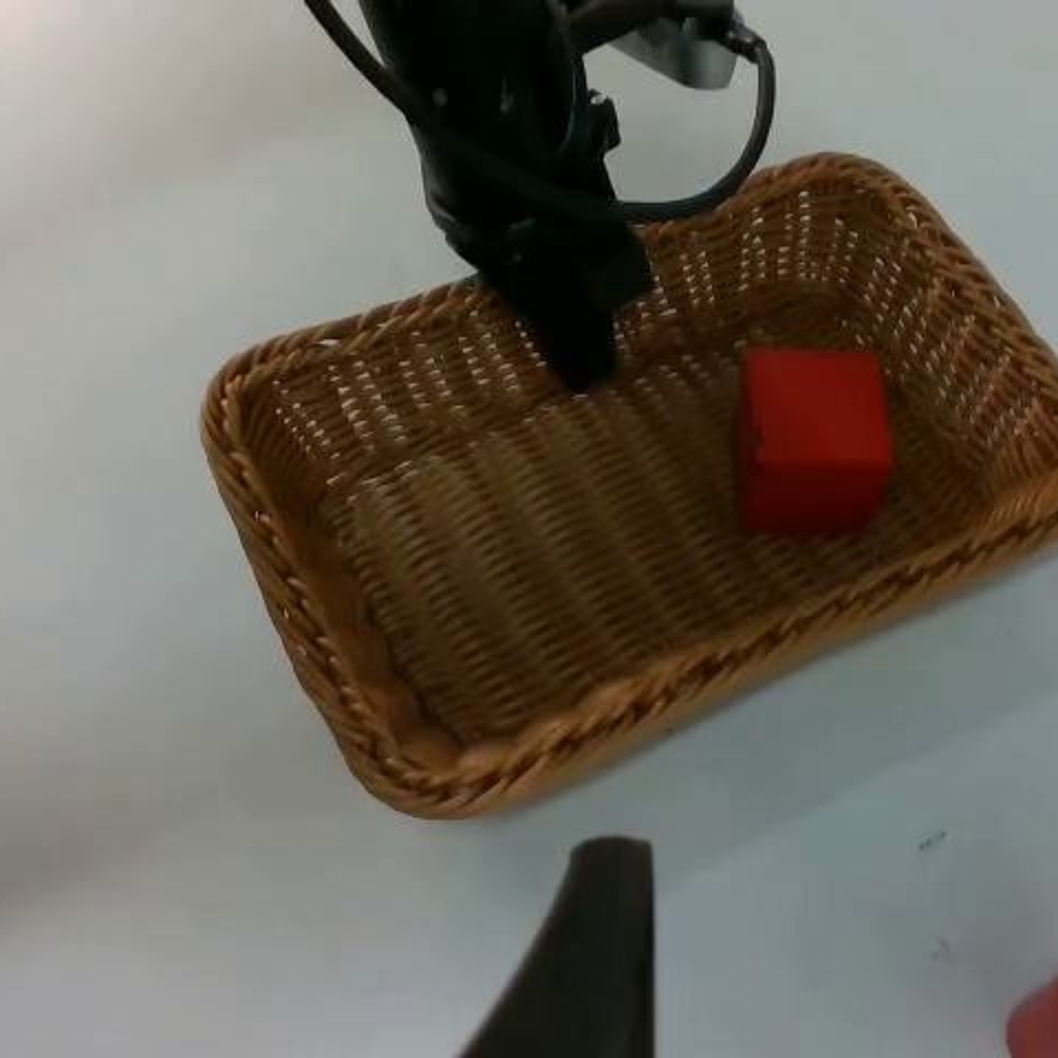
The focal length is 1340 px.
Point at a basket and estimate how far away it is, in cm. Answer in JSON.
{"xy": [514, 583], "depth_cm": 50.5}
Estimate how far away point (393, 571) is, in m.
0.506
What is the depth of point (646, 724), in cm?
43.1
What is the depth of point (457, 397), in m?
0.532
